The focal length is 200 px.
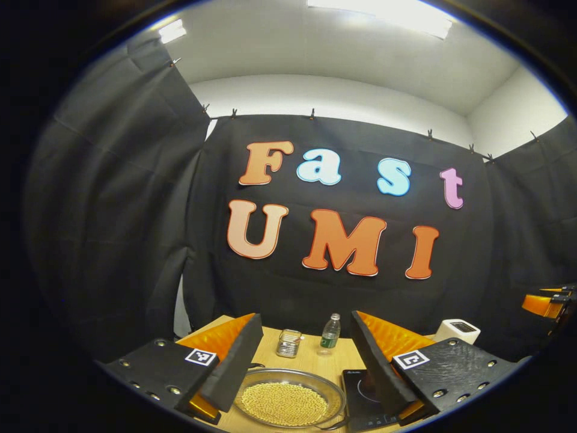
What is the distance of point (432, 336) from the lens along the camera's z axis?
56.1 centimetres

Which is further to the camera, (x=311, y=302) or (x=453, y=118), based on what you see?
(x=453, y=118)

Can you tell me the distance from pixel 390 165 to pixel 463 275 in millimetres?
830

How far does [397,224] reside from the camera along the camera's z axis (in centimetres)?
82.6

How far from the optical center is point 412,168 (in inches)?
33.75

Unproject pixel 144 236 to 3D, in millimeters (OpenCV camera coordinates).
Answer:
(-677, 97, 707)

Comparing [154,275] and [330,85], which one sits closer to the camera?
[154,275]

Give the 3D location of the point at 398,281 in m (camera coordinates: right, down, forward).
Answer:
(0.529, 0.362, 0.772)

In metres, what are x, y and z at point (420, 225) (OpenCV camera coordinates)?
(0.657, 0.051, 0.797)

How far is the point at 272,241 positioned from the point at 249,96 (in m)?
1.480

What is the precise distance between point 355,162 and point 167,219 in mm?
1031

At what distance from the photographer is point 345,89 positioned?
1.261 meters

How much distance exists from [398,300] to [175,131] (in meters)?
1.579

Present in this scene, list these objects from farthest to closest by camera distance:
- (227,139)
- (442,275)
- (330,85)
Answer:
(330,85) > (227,139) > (442,275)

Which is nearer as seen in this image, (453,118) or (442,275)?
(442,275)

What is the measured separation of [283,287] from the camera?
34.88 inches

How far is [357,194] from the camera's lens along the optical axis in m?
0.897

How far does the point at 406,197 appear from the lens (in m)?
0.841

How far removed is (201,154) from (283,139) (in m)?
0.528

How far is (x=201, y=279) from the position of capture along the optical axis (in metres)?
0.936

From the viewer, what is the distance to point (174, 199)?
90.6 centimetres

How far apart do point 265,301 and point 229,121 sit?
1277 millimetres

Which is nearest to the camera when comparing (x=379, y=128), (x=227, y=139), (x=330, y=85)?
(x=379, y=128)
